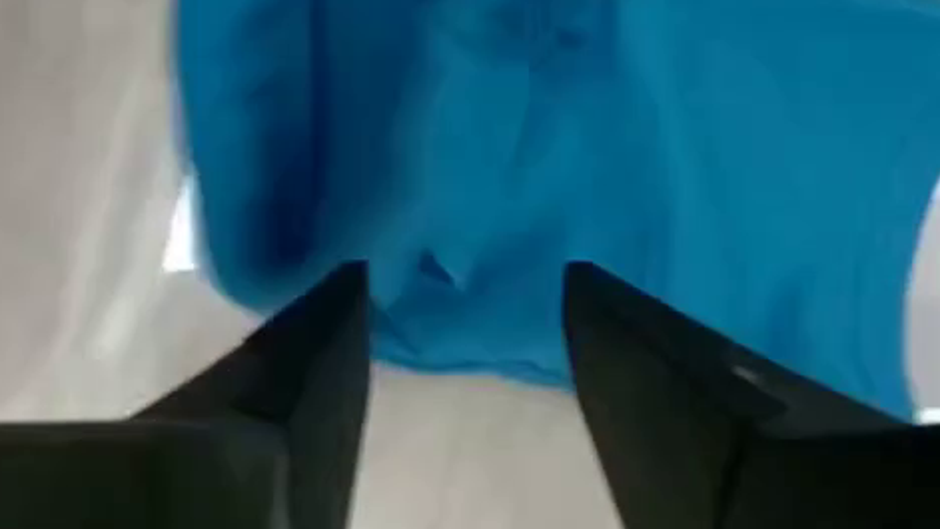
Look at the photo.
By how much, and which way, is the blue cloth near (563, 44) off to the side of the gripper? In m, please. 0.044 m to the right
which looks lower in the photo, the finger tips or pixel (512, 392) pixel (512, 392)
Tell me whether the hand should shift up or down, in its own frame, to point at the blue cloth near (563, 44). up
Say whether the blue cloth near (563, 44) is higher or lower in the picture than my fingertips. higher
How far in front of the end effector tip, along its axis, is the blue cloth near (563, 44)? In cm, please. 12.9 cm
